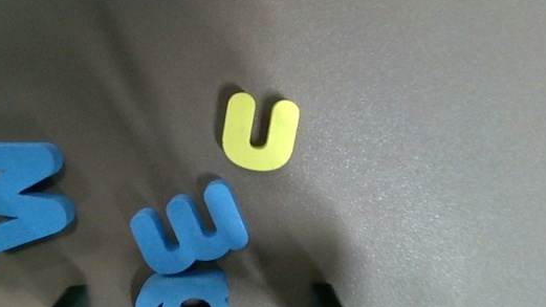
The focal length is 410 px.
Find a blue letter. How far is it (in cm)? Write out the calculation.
Pixel: (40, 214)
Edge pixels: (8, 143), (34, 240)
Span in the image = √((34 − 8)² + (240 − 143)²) = 100 px
Real span ≈ 3.5 cm
Distance from the camera = focal length × real span / span in the image = 410 × 3.5 / 100 = 14.3 cm
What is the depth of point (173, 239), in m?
0.14
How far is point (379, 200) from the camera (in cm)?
14.2
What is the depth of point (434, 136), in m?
0.14
